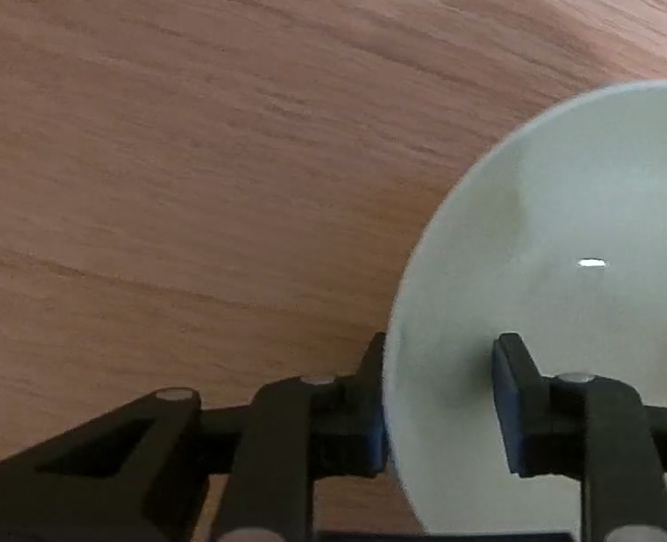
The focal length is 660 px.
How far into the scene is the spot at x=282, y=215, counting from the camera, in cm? 16 centimeters.
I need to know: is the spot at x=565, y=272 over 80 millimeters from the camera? Yep.
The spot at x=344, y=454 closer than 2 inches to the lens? Nope.
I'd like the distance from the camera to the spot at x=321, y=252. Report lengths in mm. 165 millimeters.
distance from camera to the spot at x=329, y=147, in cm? 17 centimeters.
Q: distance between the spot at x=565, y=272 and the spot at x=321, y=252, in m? 0.06 meters.
